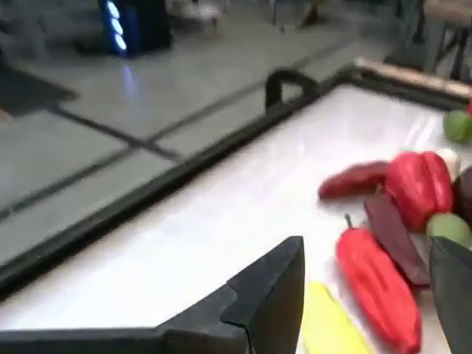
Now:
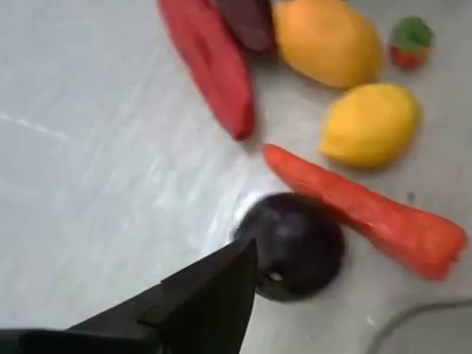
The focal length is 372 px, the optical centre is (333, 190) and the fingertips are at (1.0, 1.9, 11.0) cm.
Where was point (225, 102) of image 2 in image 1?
[400, 319]
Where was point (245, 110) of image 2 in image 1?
[418, 327]
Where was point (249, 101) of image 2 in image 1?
[421, 320]
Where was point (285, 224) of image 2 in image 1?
out of view
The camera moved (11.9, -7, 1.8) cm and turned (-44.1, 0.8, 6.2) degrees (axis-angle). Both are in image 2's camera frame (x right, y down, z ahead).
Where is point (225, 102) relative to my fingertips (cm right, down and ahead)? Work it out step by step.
Match in image 1: (400, 319)
Lens distortion: small
Without the rotation = (400, 319) rotated by (44.1, -0.8, -6.2) degrees = (395, 9)
Disparity in x = 395 − 225 = 170 px
Pixels from centre = 395 − 333 = 62 px
Depth = (focal length × move right − pixels from centre × move ahead) ÷ disparity = (372 × 11.9 − 62 × 1.8) ÷ 170 = (4426.8 − 111.6) ÷ 170 = 4315.2 ÷ 170 = 25.4 cm
Right of the camera = (x − centre x) × depth ÷ focal length = (225 − 333) × 25.4 ÷ 372 = -7.4 cm
Down from the camera = (y − centre y) × depth ÷ focal length = (102 − 190) × 25.4 ÷ 372 = -6.0 cm
Offset = (right, down, depth) − fingertips = (-7.4, -6.0, 25.4) − (1.0, 1.9, 11.0) = (-8.4, -7.9, 14.4) cm
Would closing now pinch that exact spot? no
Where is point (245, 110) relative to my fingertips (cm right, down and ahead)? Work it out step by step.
Match in image 1: (418, 327)
Lens distortion: small
Without the rotation = (418, 327) rotated by (44.1, -0.8, -6.2) degrees = (413, 15)
Disparity in x = 413 − 245 = 168 px
Pixels from centre = 413 − 333 = 80 px
Depth = (focal length × move right − pixels from centre × move ahead) ÷ disparity = (372 × 11.9 − 80 × 1.8) ÷ 168 = (4426.8 − 144) ÷ 168 = 4282.8 ÷ 168 = 25.5 cm
Right of the camera = (x − centre x) × depth ÷ focal length = (245 − 333) × 25.5 ÷ 372 = -6.0 cm
Down from the camera = (y − centre y) × depth ÷ focal length = (110 − 190) × 25.5 ÷ 372 = -5.5 cm
Offset = (right, down, depth) − fingertips = (-6.0, -5.5, 25.5) − (1.0, 1.9, 11.0) = (-7.0, -7.4, 14.5) cm
Would closing now pinch that exact spot? no
